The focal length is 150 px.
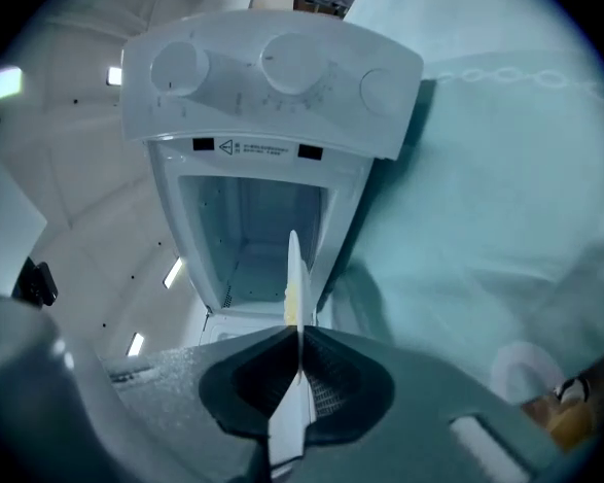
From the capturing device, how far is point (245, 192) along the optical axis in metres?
0.400

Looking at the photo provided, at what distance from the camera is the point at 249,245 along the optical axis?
0.478m

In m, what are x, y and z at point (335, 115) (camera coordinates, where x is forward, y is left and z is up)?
(0.092, -0.023, 0.088)

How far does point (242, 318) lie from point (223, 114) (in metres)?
0.335

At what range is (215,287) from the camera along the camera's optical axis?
0.885 feet

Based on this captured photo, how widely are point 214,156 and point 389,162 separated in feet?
0.584

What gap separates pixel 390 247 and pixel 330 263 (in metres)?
0.110

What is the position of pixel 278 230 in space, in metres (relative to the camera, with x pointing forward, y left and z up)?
(0.471, 0.072, 0.035)

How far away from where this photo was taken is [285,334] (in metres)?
0.090

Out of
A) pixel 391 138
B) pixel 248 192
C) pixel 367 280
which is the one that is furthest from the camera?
pixel 248 192

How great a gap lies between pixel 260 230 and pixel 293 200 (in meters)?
0.144

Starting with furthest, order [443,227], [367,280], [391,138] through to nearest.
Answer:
[367,280] → [391,138] → [443,227]

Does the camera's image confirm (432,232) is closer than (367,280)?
Yes

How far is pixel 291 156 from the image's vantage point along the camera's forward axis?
0.449 feet

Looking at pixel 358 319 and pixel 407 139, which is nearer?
pixel 407 139

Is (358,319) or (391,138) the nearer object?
(391,138)

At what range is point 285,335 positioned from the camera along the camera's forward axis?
0.089 metres

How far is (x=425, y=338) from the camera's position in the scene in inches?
3.06

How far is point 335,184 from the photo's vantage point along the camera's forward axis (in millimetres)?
158

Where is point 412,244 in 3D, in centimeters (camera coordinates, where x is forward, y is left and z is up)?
(10.9, -8.8, -0.2)

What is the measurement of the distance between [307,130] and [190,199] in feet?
0.514

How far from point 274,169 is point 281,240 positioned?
13.98 inches

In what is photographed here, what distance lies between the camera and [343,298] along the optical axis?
0.701 ft
